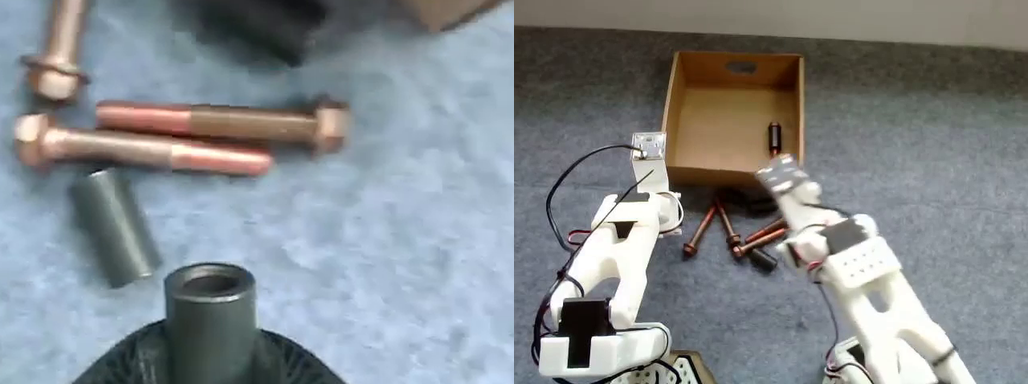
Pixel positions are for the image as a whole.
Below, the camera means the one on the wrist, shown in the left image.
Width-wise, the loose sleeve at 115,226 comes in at 1.8 cm.
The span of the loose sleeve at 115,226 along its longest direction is 3.6 cm.
